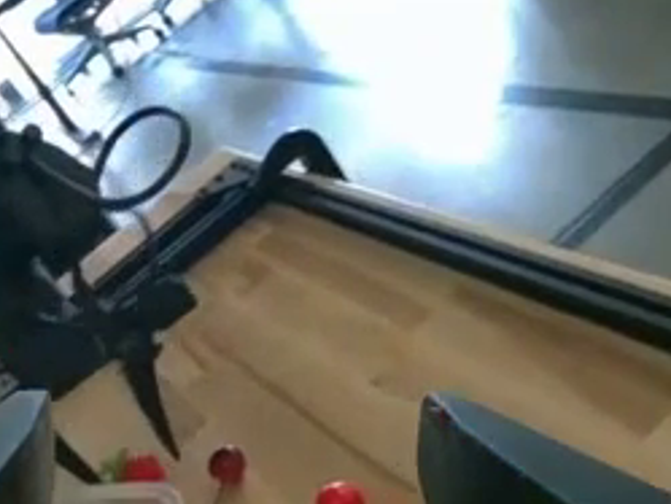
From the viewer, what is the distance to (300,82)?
3.334 metres

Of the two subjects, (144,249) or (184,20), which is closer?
(144,249)

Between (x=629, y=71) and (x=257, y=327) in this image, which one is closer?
(x=257, y=327)

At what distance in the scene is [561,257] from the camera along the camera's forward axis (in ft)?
1.747

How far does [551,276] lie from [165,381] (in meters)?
0.291

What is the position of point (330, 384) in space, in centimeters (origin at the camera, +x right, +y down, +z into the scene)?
(-0.5, 8.3, 56.1)

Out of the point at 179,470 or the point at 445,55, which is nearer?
the point at 179,470

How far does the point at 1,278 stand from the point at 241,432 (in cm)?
18.6

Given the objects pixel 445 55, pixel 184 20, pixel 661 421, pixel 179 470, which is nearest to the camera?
pixel 661 421

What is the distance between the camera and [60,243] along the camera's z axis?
1.572ft

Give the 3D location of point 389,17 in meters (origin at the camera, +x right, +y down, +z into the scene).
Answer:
(0.183, -0.868, 3.388)

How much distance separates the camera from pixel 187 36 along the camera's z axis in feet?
15.151

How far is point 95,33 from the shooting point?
423.2 centimetres

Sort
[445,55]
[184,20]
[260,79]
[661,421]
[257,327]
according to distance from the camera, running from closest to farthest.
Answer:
[661,421]
[257,327]
[445,55]
[260,79]
[184,20]

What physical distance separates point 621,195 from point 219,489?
1592 millimetres

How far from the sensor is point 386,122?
273.2cm

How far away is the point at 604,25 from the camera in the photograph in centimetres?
257.2

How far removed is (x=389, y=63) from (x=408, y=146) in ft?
1.974

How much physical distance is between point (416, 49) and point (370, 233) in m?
2.487

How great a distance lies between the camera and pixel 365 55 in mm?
3229

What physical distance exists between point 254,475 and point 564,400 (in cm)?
18.2

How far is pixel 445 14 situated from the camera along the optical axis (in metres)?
3.154

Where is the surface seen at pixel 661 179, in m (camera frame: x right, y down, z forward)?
(0.647, -0.146, 1.938)
